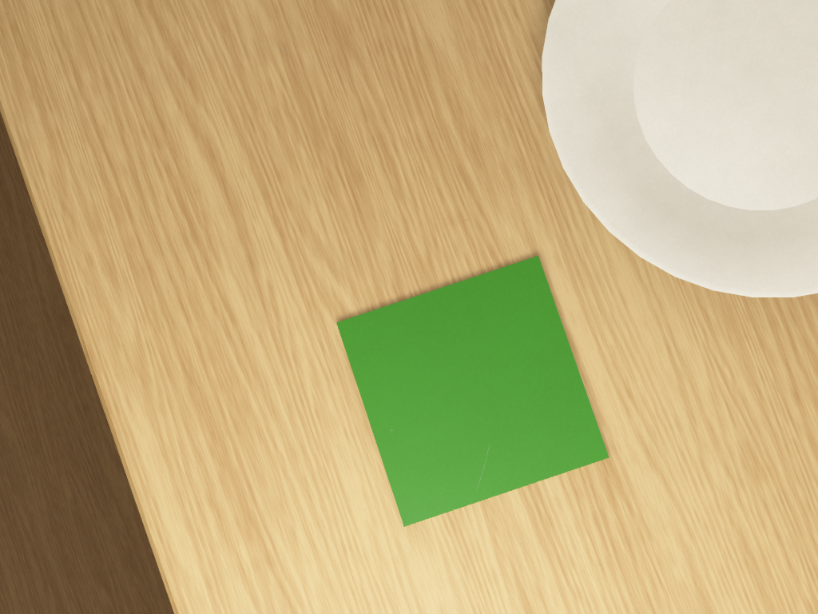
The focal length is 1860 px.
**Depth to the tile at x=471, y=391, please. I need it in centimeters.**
Looks like 81.5 cm.

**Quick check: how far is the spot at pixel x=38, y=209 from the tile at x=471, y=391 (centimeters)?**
21.0 cm

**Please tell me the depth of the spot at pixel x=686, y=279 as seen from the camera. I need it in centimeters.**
I'd say 80.0 cm.

